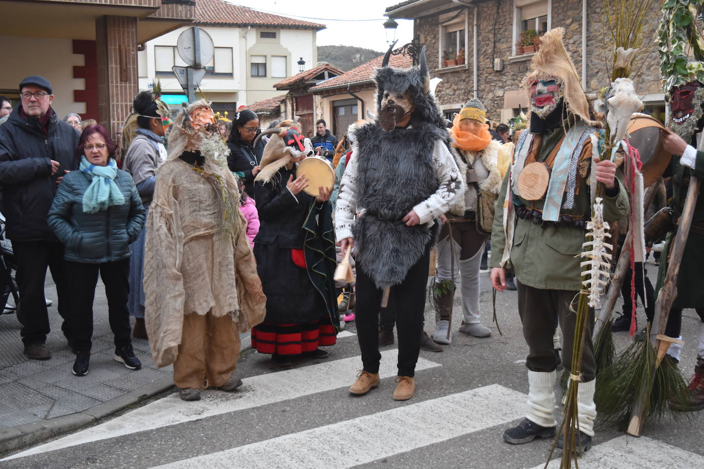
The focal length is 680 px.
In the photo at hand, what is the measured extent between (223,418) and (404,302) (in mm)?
1404

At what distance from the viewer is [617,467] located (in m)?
3.51

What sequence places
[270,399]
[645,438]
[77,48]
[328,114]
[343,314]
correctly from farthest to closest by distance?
[328,114]
[77,48]
[343,314]
[270,399]
[645,438]

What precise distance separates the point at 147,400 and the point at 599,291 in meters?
3.29

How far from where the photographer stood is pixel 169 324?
4461 millimetres

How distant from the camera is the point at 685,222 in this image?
12.9 feet

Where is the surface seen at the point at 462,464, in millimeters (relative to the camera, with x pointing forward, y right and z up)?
(3604, 584, -1219)

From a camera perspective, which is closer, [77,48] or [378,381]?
[378,381]

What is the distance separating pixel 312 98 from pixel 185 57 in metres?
26.4

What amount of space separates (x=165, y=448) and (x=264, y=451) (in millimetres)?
588

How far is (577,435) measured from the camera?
3.66 metres

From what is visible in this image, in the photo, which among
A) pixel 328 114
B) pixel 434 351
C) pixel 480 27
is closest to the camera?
pixel 434 351

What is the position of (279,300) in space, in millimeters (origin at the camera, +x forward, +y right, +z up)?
(5289, -563, -515)

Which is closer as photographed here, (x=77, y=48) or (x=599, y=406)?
(x=599, y=406)

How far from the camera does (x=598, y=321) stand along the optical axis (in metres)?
4.38

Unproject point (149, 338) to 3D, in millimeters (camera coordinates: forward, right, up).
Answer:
(4648, -1380, -712)

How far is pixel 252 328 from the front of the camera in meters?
5.42

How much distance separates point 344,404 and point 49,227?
8.53 ft

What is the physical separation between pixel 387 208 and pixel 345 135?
3664mm

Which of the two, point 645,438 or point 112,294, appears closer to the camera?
point 645,438

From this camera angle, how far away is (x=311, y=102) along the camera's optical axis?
35.2m

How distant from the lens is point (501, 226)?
13.2 ft

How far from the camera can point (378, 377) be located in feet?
15.9
